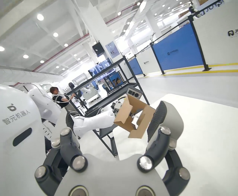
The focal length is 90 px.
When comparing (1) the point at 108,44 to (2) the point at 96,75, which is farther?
(1) the point at 108,44

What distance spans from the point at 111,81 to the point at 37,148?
3359 mm

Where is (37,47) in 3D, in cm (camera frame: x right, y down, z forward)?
(-386.6, -242.0, 421.9)

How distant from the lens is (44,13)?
325.8 cm

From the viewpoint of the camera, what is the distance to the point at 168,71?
2515mm

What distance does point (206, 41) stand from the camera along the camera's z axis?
4.677 ft

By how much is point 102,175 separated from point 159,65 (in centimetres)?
292.5

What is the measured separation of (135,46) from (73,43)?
368.8 cm

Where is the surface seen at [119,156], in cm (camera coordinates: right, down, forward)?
(2.2, 33.9, 49.3)

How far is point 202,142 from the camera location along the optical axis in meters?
0.33

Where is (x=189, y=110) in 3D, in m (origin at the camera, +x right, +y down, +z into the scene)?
(0.424, 0.087, 0.498)

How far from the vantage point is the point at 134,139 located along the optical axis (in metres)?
0.54

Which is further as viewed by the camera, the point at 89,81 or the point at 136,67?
the point at 136,67

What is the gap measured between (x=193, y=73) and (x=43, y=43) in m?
6.17

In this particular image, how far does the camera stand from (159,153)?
6.2 centimetres

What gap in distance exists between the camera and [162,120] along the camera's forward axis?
0.08 meters

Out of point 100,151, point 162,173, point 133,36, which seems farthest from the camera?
point 133,36

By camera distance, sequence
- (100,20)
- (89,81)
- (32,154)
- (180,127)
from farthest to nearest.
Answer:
(100,20)
(89,81)
(32,154)
(180,127)

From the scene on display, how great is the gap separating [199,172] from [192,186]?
0.05m

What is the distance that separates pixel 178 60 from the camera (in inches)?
79.55

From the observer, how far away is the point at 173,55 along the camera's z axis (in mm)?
2072

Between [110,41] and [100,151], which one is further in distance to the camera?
[110,41]

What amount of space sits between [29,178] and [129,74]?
13.217 ft
